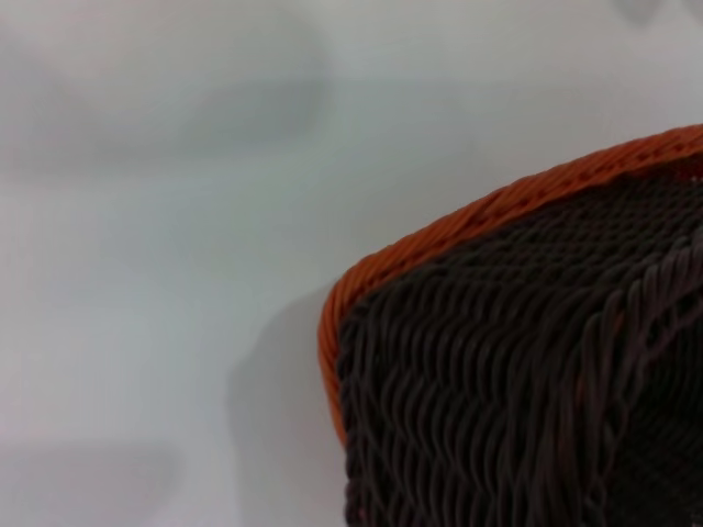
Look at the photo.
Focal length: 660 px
Seen from the camera, the spot at <220, 266> lies at a depth of 336 mm.
The camera sees the spot at <578, 64> at a depth of 413 mm.
The spot at <218, 410> is at a depth of 341 mm.
Measured in 3D, the distance from the spot at <426, 182> to the spot at <218, 410> is 168 mm.
As the crow flies, the spot at <220, 266> to the spot at <527, 40> is 225 mm.
